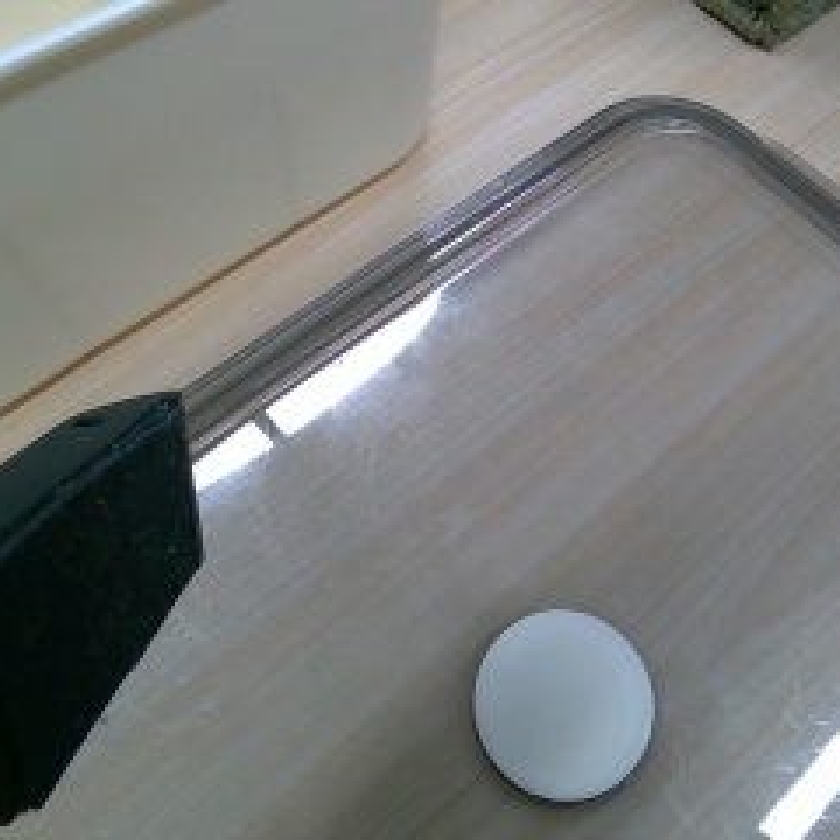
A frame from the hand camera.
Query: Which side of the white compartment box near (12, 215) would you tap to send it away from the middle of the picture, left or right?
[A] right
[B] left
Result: [A]
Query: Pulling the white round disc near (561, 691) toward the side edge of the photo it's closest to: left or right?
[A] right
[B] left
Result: [A]
